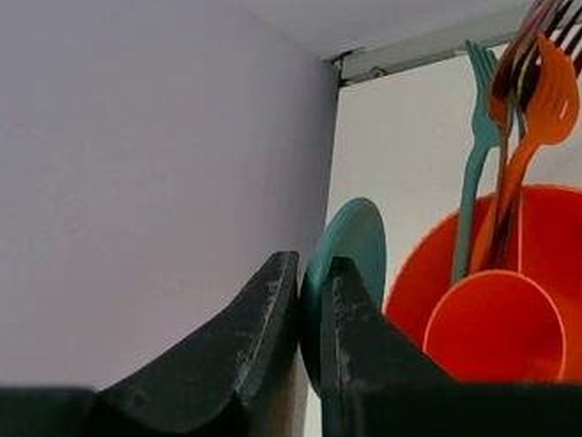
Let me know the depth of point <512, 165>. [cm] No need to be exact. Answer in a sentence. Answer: It's 29 cm away.
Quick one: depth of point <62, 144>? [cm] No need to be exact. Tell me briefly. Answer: Maybe 41 cm.
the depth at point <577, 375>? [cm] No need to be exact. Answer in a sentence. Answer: I'd say 25 cm.
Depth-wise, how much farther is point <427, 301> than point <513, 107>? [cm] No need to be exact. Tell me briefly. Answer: Estimated 6 cm.
